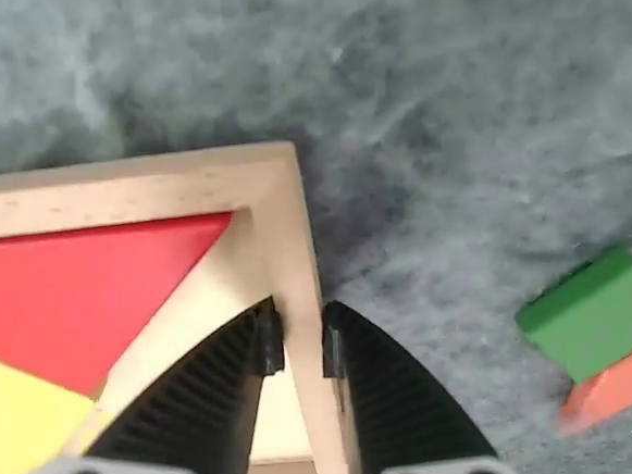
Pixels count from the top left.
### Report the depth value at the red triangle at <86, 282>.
roughly 12.9 centimeters

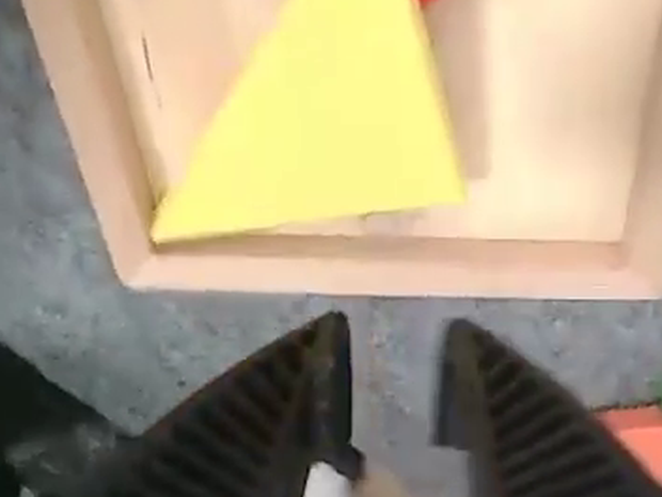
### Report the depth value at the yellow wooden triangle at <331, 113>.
roughly 16.2 centimeters

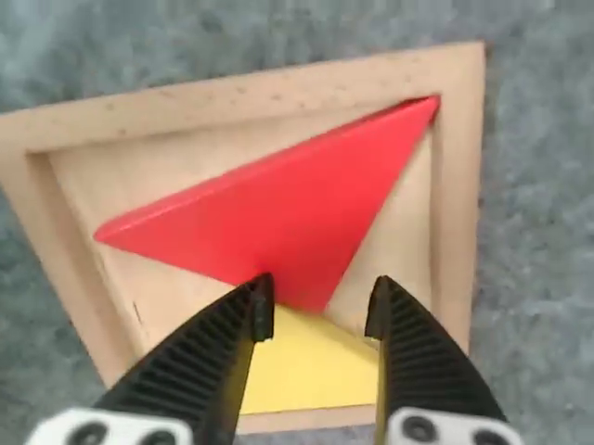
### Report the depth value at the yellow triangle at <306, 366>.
roughly 16.2 centimeters

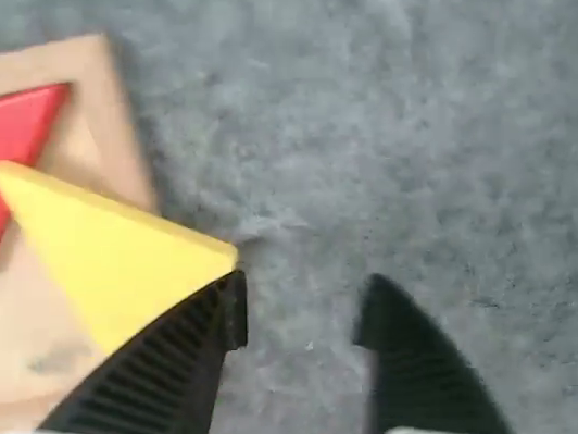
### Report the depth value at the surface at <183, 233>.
roughly 15.1 centimeters

